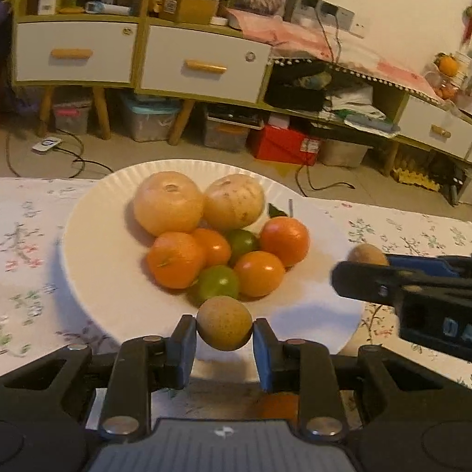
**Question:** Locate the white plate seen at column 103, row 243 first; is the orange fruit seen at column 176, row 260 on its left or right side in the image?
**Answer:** right

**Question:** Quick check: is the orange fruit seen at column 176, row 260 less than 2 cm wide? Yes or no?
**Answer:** no

